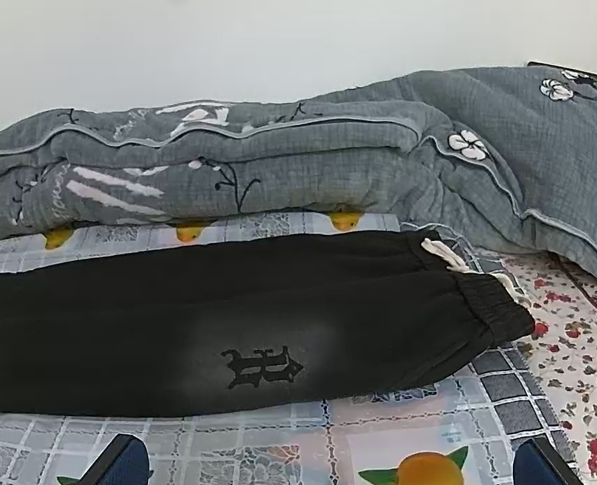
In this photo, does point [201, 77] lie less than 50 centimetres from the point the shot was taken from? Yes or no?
no

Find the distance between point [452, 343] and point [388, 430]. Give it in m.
about 0.109 metres

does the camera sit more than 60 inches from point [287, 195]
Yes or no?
no

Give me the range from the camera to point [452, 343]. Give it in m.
about 0.369 metres

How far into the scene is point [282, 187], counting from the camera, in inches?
about 25.4 inches

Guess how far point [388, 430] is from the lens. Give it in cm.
about 30.9 centimetres

